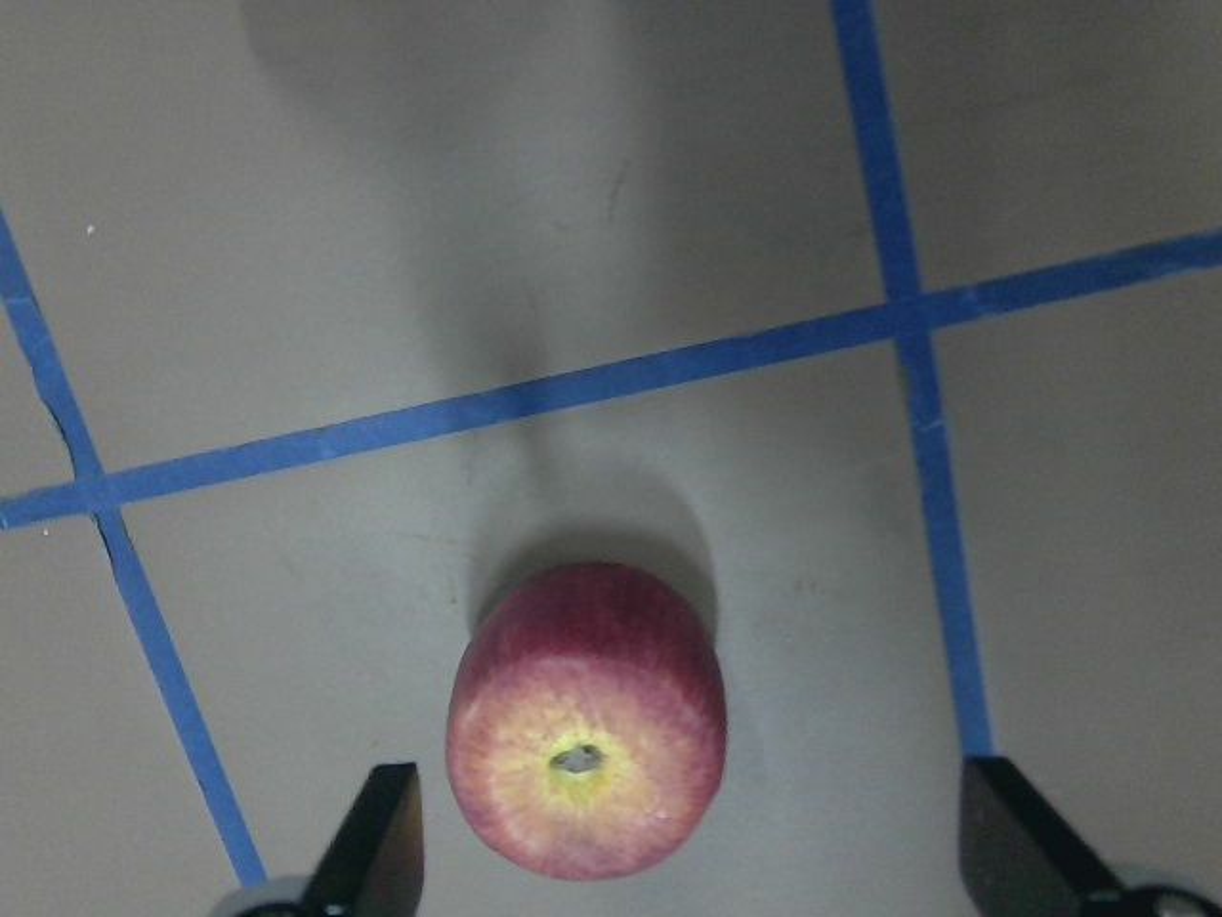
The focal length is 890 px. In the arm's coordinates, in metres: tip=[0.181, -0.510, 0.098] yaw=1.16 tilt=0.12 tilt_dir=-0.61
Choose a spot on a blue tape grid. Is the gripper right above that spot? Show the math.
Blue tape grid: pixel (909, 316)
Where the gripper would land: (674, 641)
Gap right in the picture ≈ 0.066 m
Gap up in the picture ≈ 0.074 m
Picture right, in the arm's axes = (cos(yaw), sin(yaw)) = (cos(1.16), sin(1.16)) = (0.399, 0.917)
Picture up, in the arm's axes = (-sin(yaw), cos(yaw)) = (-0.917, 0.399)
Move = gap right × picture right + gap up × picture up = 0.066 × (0.399, 0.917) + 0.074 × (-0.917, 0.399) = (-0.042, 0.090) m
New position = tip + move = (0.181, -0.510) + (-0.042, 0.090) = (0.139, -0.420) m
Length of the move = √((-0.042)² + 0.090²) = 0.099 m
Lined up (within 0.02 m)? 0.099 ≥ 0.02, so no
